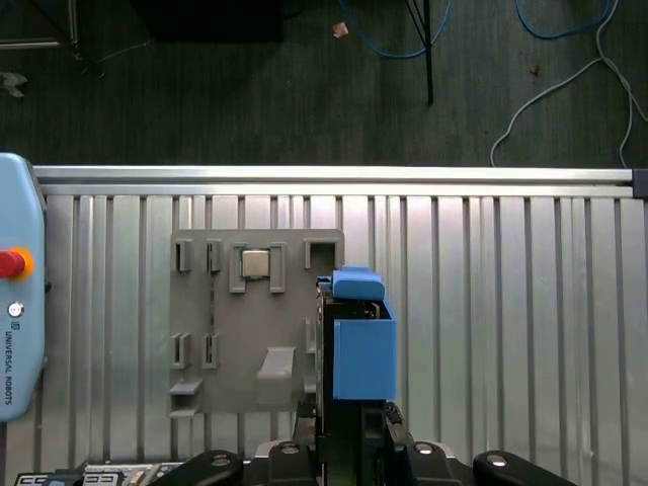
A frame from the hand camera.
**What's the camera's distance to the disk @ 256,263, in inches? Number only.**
18.4

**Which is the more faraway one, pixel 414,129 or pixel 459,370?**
pixel 414,129

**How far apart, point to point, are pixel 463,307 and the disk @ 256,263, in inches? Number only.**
10.2

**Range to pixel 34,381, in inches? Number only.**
17.2

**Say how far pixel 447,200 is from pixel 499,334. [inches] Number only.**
7.0

